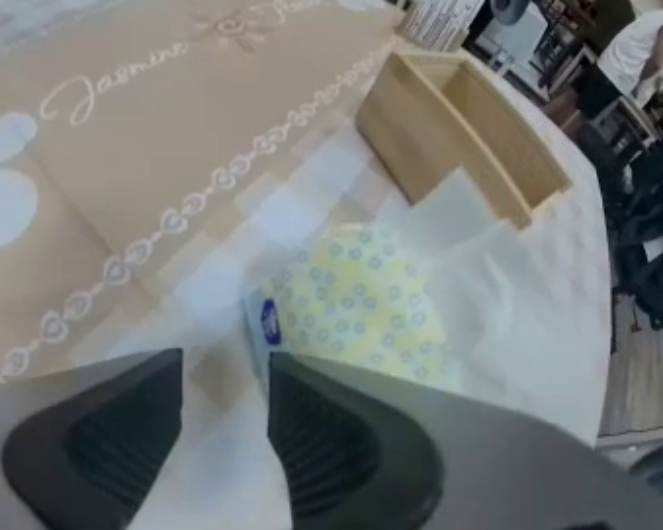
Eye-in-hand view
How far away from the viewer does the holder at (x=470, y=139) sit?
0.200 m
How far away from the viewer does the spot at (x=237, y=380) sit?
0.167 m
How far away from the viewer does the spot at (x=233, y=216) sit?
0.199 m
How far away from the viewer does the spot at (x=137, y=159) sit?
0.180 m
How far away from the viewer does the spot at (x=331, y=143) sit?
0.263 m
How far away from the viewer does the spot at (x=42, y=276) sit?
0.127 m
